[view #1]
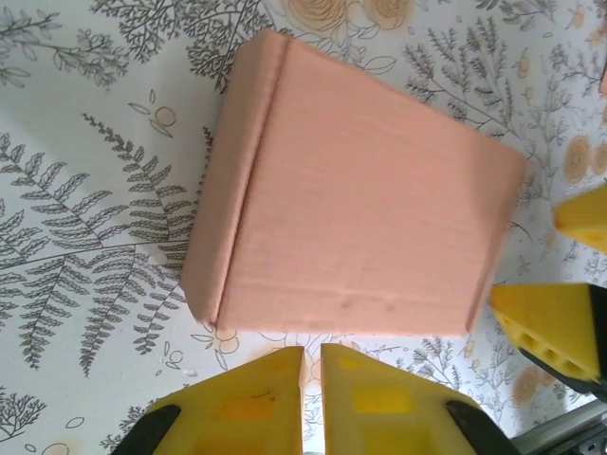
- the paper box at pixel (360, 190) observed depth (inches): 6
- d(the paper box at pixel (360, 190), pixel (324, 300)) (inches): 2
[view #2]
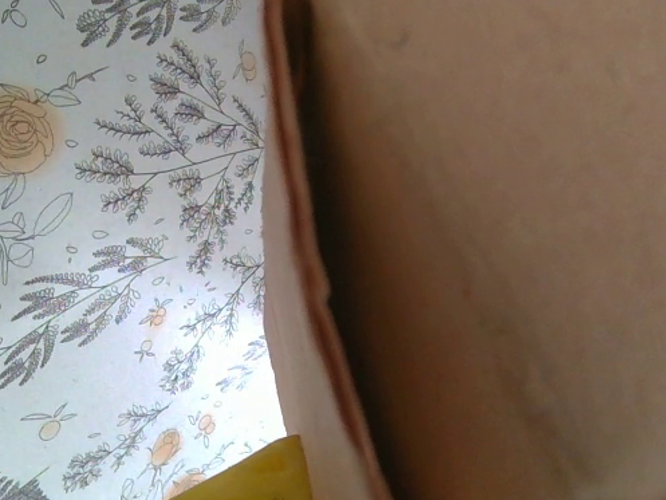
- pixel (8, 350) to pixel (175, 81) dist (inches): 5
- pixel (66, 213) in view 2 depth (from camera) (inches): 8
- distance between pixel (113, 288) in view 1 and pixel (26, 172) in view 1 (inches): 2
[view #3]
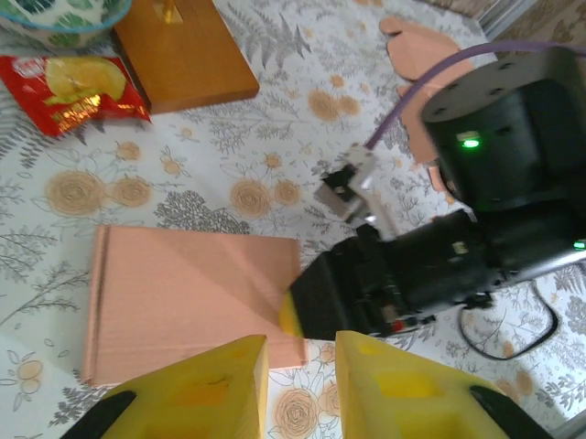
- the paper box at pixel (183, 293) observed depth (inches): 10
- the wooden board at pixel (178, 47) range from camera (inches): 14
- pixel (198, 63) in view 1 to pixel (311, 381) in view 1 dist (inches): 7
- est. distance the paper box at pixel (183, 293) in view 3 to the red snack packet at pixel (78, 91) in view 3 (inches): 7
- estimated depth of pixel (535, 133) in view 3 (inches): 6
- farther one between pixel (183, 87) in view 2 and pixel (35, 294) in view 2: pixel (183, 87) in view 2
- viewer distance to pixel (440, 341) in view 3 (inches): 15
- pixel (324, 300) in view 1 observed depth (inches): 6
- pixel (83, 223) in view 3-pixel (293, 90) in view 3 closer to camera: pixel (83, 223) in view 3
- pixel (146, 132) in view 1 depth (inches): 6
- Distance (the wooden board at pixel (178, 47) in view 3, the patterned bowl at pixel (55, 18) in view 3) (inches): 4
